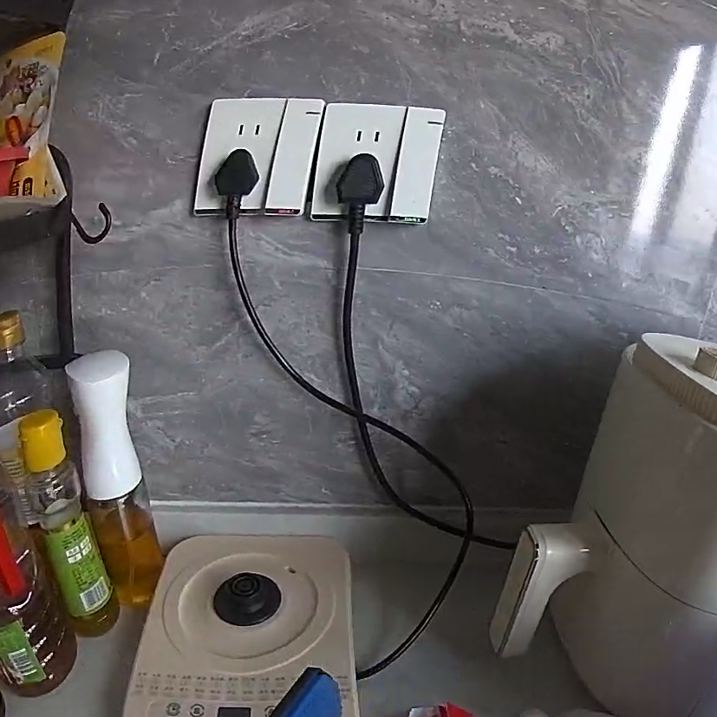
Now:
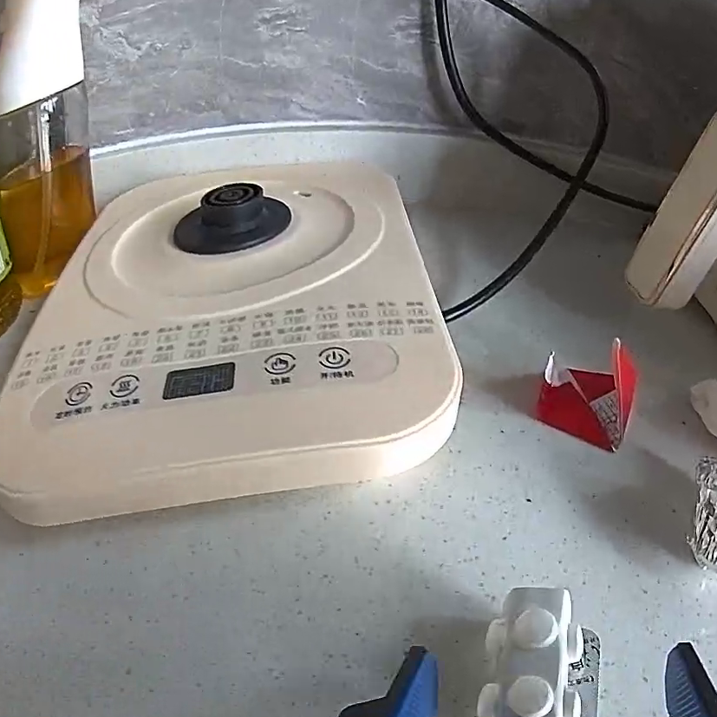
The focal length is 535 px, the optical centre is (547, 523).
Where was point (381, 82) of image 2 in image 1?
[336, 478]
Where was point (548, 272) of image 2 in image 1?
[445, 624]
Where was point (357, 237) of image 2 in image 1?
[318, 619]
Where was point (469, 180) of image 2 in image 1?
[404, 545]
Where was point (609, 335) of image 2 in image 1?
[477, 674]
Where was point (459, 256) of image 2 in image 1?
[391, 610]
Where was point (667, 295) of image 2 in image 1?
[508, 649]
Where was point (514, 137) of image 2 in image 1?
[431, 510]
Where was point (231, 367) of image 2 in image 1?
[249, 710]
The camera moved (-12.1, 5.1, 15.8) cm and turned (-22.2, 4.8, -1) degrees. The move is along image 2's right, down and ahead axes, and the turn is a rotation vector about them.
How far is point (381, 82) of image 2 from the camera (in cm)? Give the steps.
Match in image 1: (336, 478)
Lens distortion: too large to triangulate
Depth ≈ 21.7 cm
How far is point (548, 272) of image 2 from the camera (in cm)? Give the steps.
Match in image 1: (445, 624)
Lens distortion: too large to triangulate
Depth ≈ 27.5 cm
